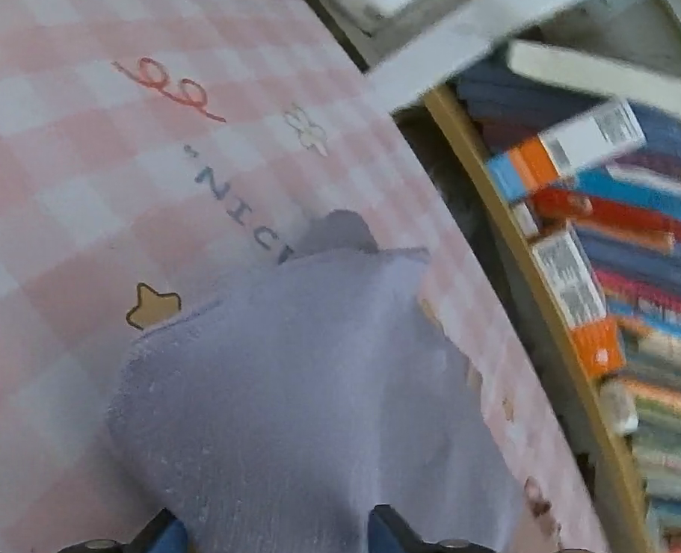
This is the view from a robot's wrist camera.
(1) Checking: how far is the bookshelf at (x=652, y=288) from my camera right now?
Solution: about 50.1 centimeters
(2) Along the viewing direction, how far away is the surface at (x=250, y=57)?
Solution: about 32.2 centimeters
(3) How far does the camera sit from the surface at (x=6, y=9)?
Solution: about 18.5 centimeters
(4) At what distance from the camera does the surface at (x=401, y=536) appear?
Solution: about 11.0 centimeters
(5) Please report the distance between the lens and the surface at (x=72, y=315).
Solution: about 15.3 centimeters
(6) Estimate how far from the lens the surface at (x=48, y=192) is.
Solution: about 16.6 centimeters
